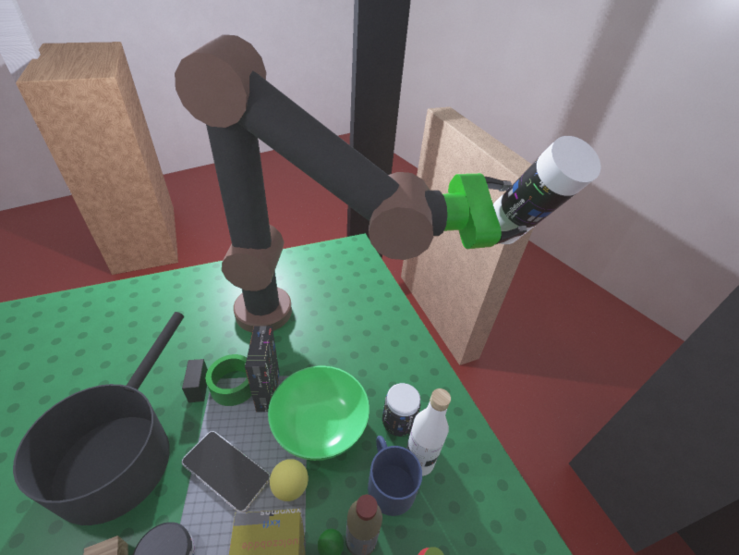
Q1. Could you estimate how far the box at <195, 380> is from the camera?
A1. 813 mm.

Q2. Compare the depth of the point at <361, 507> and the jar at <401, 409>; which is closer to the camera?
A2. The point at <361, 507>.

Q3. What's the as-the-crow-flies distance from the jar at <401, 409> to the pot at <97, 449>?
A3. 579 mm.

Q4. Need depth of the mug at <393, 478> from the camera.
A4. 746 mm.

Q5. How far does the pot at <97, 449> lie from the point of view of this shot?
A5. 751 mm.

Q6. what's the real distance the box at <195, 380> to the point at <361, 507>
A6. 441 mm.

